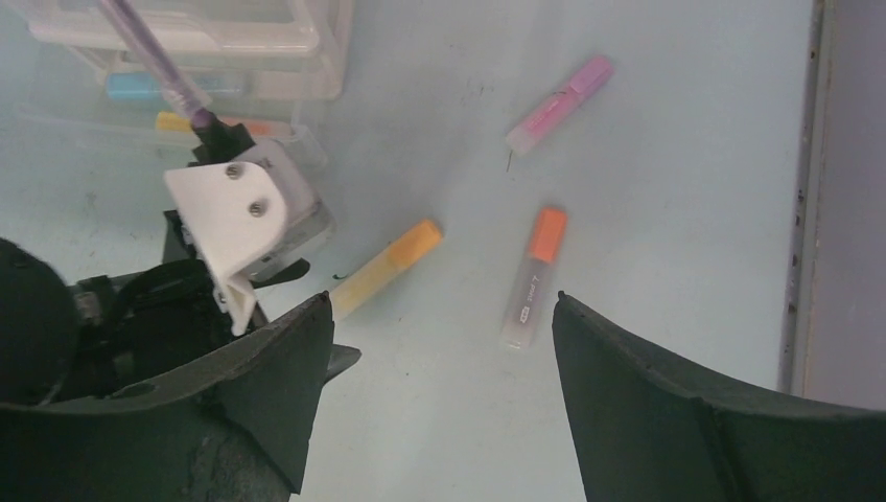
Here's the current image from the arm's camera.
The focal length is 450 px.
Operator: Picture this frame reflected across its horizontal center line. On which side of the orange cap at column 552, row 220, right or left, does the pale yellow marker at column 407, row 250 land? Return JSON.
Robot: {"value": "left"}
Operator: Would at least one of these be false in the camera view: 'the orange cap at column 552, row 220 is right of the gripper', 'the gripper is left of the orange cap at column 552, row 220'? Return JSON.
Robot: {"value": "no"}
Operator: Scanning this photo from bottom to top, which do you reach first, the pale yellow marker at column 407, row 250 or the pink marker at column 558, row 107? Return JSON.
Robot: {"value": "the pale yellow marker"}
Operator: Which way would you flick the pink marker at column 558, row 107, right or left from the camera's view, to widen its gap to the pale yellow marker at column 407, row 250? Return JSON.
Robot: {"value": "right"}
